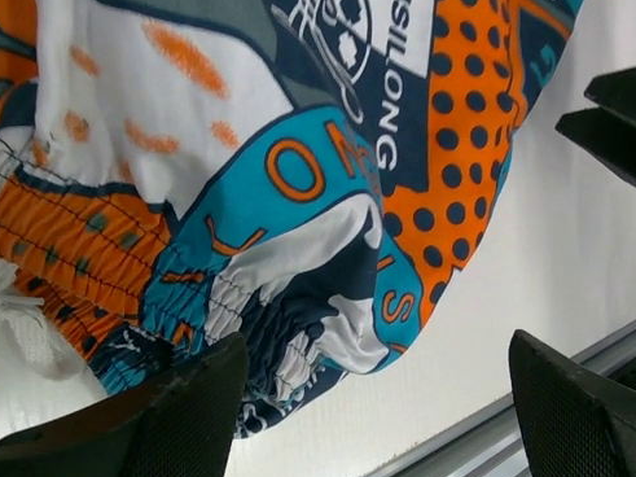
**How far must you still advance to be level with the frayed white drawstring located at x=0, y=309?**
Approx. 1.0 cm

**Where is the gathered elastic waistband located at x=223, y=315 left-right relative to the gripper fingers, and how far?**
Left: 4.8 cm

**My fingers vs the frayed white drawstring located at x=0, y=309: how far apart, left to right?**
Left: 11.6 cm

**How far ahead of the fingertips is the gathered elastic waistband located at x=223, y=315, measured along the gripper's pointing direction?**
Approx. 1.1 cm

